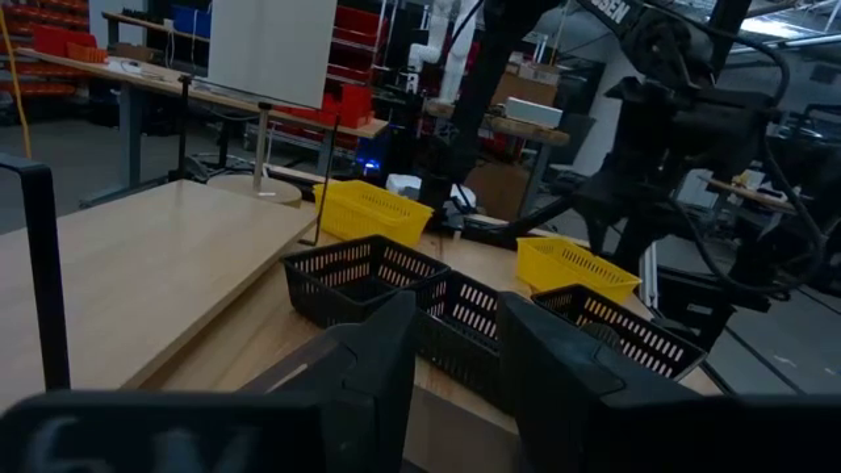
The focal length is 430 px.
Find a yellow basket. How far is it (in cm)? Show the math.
Position in the image: (365, 210)
Opposite edges: (326, 204), (425, 224)
Apparent span = sqrt((425 - 326)**2 + (224 - 204)**2) = 101 px
Actual span ~ 15.1 cm
Depth = focal length * actual span / apparent span = 430 * 15.1 / 101 = 64.3 cm
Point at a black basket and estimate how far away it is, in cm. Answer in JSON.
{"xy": [346, 276], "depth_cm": 51.1}
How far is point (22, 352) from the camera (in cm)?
26.1
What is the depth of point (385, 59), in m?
3.304
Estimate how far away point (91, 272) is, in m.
0.340
